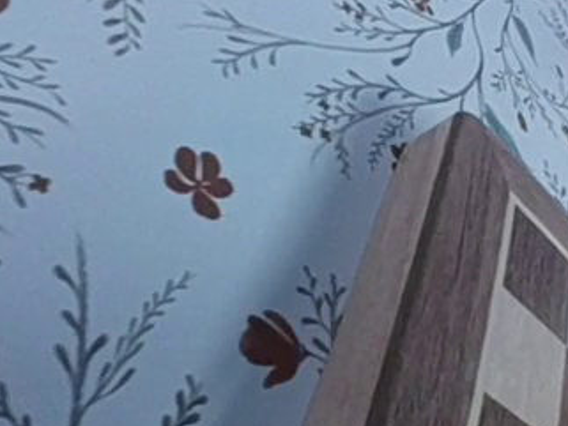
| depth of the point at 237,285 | 0.129 m. |
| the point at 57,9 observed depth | 0.129 m. |
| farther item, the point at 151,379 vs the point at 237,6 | The point at 237,6. |
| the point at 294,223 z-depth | 0.145 m. |
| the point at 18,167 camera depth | 0.110 m. |
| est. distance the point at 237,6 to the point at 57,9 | 0.054 m. |
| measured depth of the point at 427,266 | 0.127 m. |
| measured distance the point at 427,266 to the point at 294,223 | 0.035 m. |
